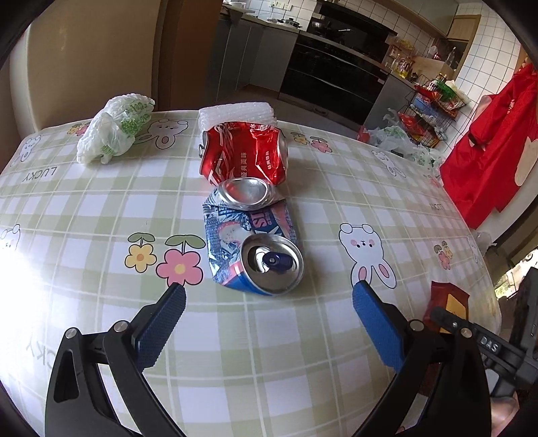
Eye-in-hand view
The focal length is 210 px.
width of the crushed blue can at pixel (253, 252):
84 millimetres
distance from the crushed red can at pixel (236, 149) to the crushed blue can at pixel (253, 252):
130 millimetres
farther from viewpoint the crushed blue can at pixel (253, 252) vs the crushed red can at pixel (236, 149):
The crushed red can
